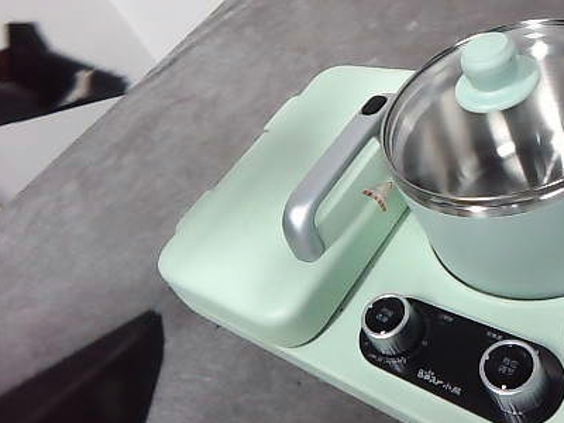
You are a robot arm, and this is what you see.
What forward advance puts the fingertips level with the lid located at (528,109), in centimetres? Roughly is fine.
roughly 25 cm
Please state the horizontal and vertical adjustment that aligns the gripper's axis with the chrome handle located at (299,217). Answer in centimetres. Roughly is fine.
left: 4 cm / down: 11 cm
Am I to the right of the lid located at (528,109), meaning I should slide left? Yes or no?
no
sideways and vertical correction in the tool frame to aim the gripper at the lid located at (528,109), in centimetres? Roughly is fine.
right: 9 cm / down: 2 cm
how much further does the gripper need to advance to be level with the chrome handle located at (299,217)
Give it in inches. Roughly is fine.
roughly 11 in
